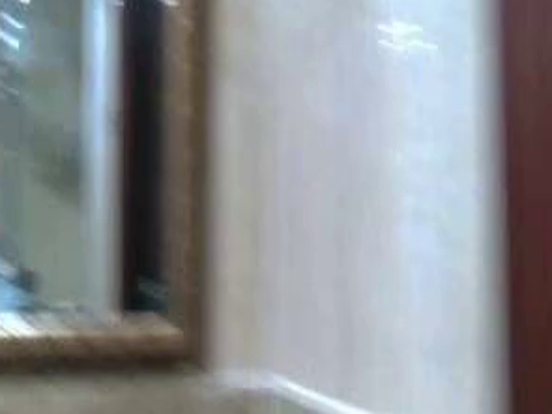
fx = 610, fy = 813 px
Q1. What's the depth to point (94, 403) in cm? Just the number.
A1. 65.9

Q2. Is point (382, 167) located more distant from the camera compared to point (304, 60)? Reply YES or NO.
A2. NO

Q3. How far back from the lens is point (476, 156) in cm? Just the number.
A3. 49.3

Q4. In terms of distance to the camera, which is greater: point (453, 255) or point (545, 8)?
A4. point (453, 255)

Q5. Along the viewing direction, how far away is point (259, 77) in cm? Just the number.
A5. 82.1

